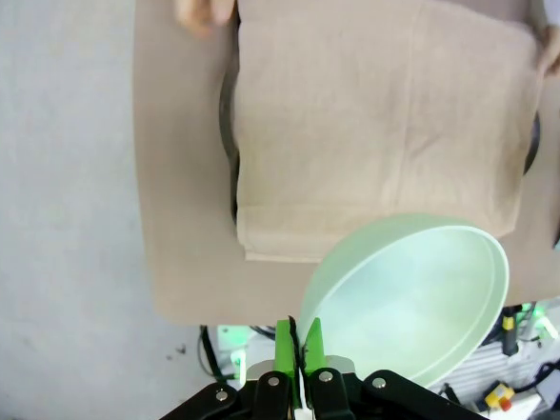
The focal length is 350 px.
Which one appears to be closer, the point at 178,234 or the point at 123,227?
the point at 178,234

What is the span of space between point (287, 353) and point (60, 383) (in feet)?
6.66

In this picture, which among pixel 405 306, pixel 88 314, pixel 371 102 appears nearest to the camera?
pixel 405 306

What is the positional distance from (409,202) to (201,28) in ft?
1.12

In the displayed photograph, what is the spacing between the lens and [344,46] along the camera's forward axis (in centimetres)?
36.3

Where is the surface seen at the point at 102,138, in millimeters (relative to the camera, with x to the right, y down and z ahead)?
(-612, -250, 1072)

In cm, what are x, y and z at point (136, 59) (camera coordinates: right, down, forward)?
(-15.4, -16.3, 32.8)

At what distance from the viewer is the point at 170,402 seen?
62.35 inches

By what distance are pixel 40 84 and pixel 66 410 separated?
1819mm

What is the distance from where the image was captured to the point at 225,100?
36.5cm

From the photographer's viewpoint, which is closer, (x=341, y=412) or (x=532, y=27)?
(x=341, y=412)

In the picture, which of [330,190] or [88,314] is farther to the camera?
[88,314]

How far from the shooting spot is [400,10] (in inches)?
14.10

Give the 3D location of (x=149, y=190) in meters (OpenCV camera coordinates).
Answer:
(-0.153, -0.023, 0.385)

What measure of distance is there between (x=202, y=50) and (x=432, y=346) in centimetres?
34.5

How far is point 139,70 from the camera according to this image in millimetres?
333

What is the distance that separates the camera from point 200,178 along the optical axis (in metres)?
0.39

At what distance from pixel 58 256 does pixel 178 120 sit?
1190 mm

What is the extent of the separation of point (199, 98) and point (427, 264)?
29.5cm

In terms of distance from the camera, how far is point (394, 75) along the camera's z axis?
38.5 centimetres

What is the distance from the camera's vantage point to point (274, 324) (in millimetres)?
497

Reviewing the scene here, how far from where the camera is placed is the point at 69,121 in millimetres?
1024

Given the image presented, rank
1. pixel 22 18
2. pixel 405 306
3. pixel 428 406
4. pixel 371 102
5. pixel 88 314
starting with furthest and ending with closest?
pixel 88 314 → pixel 22 18 → pixel 371 102 → pixel 405 306 → pixel 428 406
